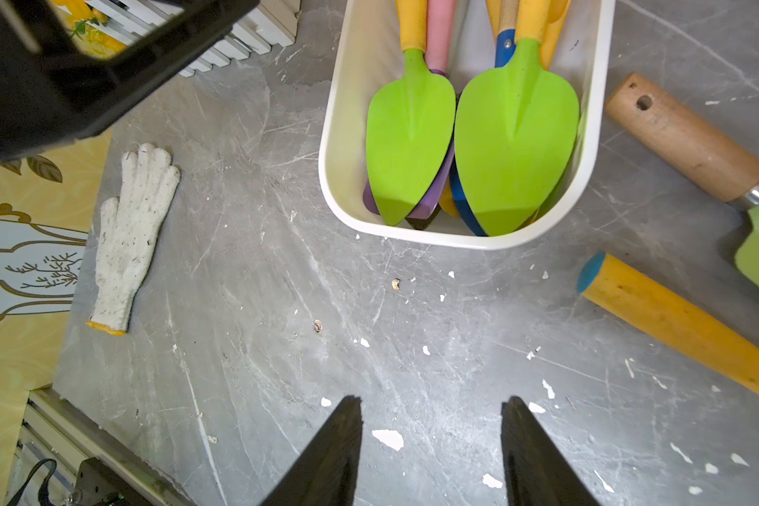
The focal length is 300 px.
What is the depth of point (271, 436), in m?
0.267
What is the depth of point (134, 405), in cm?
35.3
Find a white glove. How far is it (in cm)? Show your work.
Location: (131, 233)
Edge pixels: (92, 327), (156, 146)
Apparent size = sqrt((156 - 92)^2 + (327 - 146)^2) = 192 px
Actual size ≈ 23.7 cm
Distance from the camera = focal length * actual size / apparent size = 300 * 23.7 / 192 = 37.0 cm
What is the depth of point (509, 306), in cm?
20.4
